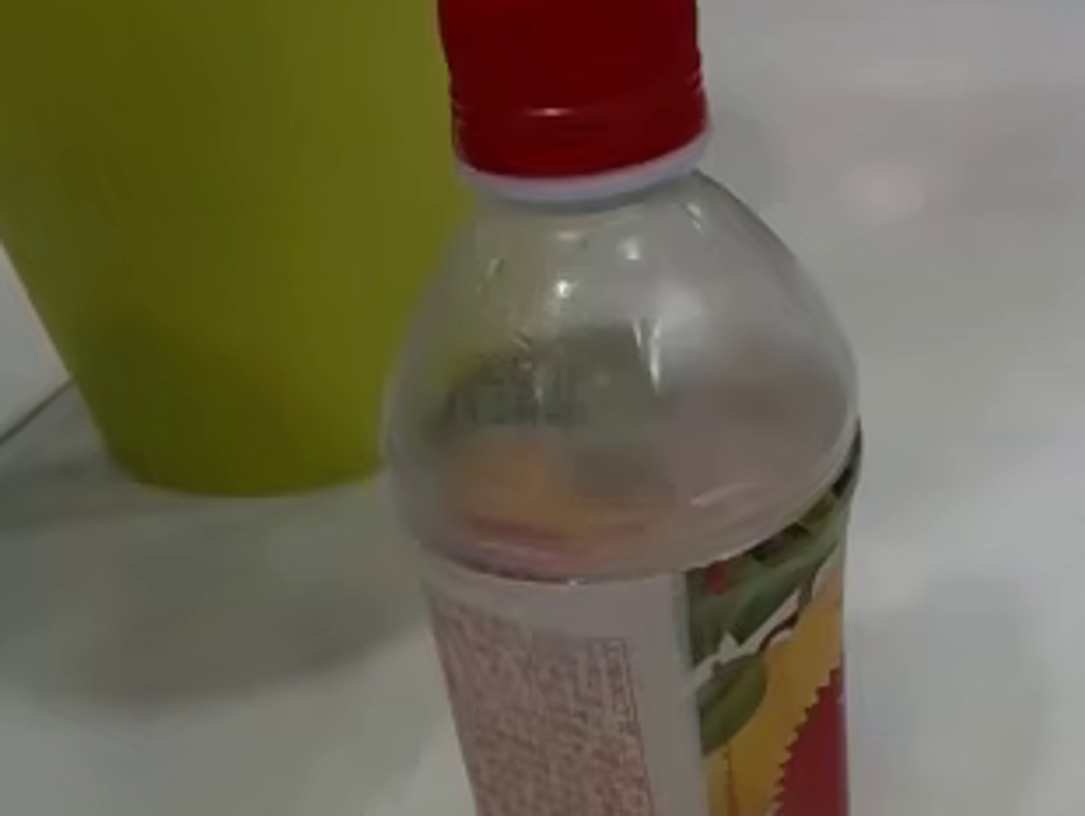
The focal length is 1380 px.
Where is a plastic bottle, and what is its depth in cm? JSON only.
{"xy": [645, 572], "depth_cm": 17.4}
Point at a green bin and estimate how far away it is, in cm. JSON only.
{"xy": [190, 47], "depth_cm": 35.5}
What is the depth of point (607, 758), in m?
0.194
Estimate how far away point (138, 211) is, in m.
0.386
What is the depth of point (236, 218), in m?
0.389
